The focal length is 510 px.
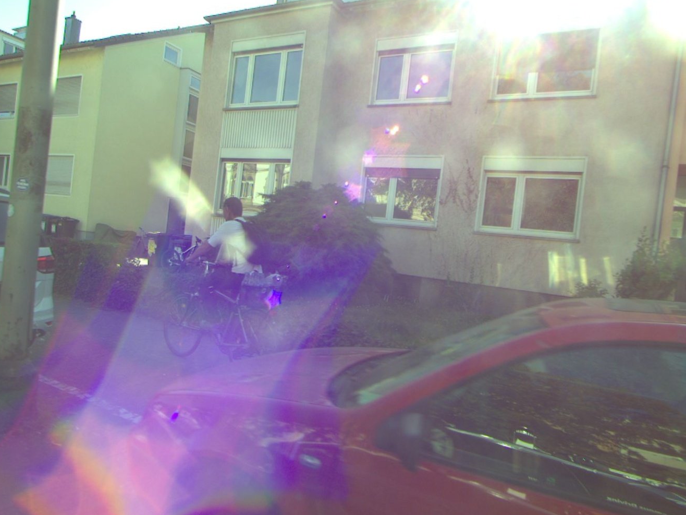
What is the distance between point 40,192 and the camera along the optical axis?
3383 millimetres

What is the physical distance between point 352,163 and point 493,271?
4.72m

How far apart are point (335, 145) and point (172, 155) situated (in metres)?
11.3

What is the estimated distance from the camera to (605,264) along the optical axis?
38.5ft

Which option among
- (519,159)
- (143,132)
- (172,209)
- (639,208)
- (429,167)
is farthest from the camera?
(172,209)

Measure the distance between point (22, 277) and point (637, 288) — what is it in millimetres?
7869

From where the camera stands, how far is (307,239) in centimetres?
1123

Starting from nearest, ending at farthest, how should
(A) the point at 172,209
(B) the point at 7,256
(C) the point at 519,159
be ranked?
(B) the point at 7,256 < (C) the point at 519,159 < (A) the point at 172,209

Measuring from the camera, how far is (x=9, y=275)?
10.9 feet

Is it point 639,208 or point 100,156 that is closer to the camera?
point 639,208

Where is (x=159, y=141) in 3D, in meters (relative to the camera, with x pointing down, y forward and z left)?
(-4.99, 22.33, 8.22)

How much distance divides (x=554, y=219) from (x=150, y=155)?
16.2m

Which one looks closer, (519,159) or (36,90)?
(36,90)

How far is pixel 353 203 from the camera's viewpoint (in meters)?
12.5

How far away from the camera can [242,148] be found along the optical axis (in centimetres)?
1495

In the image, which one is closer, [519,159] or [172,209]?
[519,159]

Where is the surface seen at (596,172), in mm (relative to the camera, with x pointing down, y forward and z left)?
(-1802, 11858, -5518)

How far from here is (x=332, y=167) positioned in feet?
48.3

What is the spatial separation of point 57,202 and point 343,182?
13107 millimetres

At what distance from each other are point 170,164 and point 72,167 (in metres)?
4.34

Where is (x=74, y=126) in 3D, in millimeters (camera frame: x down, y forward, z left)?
(-5145, 19976, 10933)

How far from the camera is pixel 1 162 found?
22.6 m

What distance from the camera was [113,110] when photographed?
1998 cm
